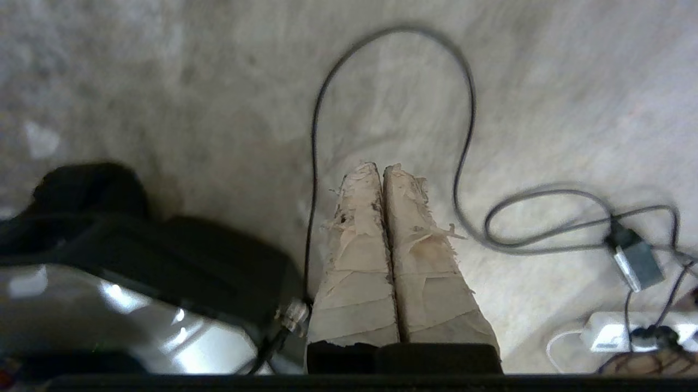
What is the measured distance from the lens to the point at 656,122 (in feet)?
1.544

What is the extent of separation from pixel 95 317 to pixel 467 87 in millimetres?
450

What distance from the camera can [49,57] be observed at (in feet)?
1.370

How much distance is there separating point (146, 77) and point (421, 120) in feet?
1.145

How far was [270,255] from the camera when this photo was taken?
0.491 meters

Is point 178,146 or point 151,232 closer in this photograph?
point 151,232

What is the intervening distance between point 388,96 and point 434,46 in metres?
0.079

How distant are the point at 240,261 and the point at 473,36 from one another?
0.392 metres

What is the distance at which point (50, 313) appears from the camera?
0.894 feet

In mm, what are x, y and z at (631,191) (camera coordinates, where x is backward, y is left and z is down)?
(-523, -423, -11)

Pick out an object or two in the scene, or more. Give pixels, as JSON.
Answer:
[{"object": "black cable", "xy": [472, 110]}]

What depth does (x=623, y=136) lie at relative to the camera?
47.7 cm

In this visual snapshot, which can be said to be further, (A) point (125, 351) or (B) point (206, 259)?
(B) point (206, 259)

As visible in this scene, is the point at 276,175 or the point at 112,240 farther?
the point at 276,175

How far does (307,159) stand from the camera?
48.2 cm

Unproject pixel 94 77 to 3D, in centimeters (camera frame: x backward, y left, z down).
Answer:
(-42.9, 31.6, -15.0)

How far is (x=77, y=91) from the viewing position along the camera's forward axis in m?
0.437

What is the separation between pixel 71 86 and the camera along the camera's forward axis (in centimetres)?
43.4
